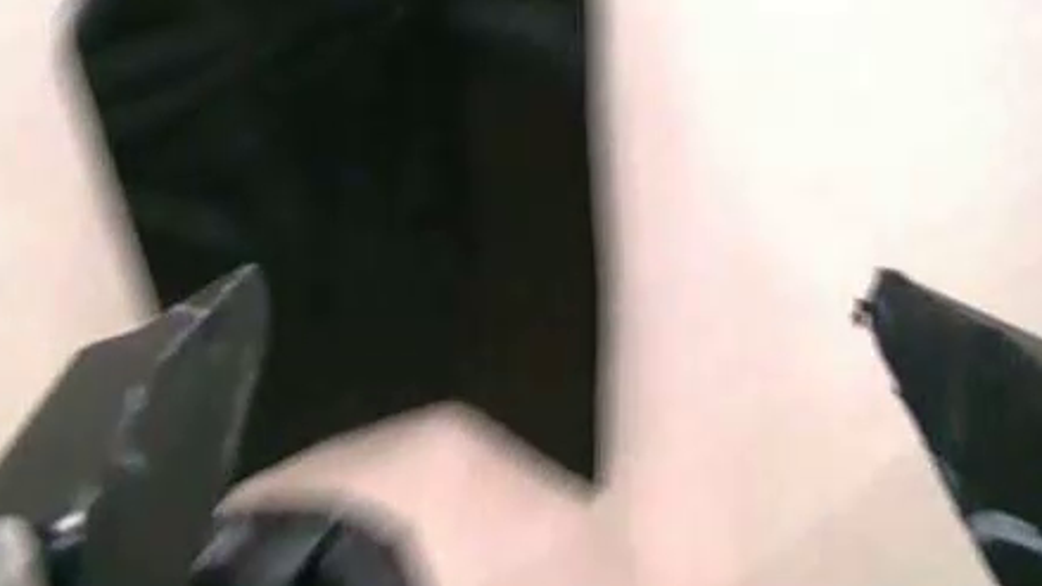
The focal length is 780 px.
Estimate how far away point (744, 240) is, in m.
0.472
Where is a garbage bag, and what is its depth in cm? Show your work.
Position in the image: (331, 24)
Edges: (96, 106), (587, 88)
Span in pixels = √((587 - 96)² + (106 - 88)²) = 491 px
Physical span ≈ 26.0 cm
Depth = focal length · physical span / span in pixels = 780 · 26.0 / 491 = 41.3 cm
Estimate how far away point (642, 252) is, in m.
0.484
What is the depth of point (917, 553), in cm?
55.2
